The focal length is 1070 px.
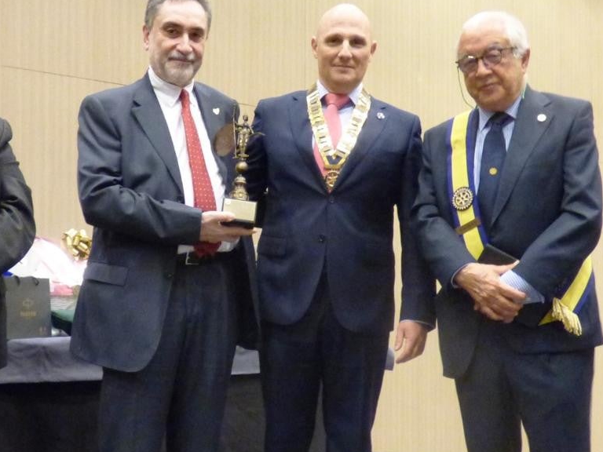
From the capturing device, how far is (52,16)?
5.03m

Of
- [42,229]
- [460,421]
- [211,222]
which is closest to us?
[211,222]

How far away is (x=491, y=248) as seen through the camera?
9.01 ft

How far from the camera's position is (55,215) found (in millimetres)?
5062

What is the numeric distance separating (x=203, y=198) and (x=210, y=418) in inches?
22.0

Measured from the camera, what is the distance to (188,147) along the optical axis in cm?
276

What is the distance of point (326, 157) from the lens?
2.89 m

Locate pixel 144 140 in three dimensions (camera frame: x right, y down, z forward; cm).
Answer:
(-40, -22, 271)

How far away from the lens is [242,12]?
5.97 m

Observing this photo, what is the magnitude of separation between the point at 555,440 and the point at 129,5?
3.49 m

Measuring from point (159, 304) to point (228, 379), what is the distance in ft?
1.01

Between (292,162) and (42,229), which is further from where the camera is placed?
(42,229)

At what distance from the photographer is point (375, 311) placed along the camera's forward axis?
283 centimetres

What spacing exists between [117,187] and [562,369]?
1.20m

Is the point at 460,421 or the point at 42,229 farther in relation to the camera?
the point at 460,421

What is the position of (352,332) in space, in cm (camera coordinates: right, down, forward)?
(13, 28, 279)

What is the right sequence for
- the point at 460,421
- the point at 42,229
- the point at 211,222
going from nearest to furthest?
the point at 211,222 → the point at 42,229 → the point at 460,421

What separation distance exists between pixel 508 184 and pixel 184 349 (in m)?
0.92

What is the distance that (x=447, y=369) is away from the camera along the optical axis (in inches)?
111

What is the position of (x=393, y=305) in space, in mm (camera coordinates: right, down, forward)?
(251, 218, 2923)

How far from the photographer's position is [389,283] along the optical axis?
9.54ft

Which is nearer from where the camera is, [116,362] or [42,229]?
[116,362]

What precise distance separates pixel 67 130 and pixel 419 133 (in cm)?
255
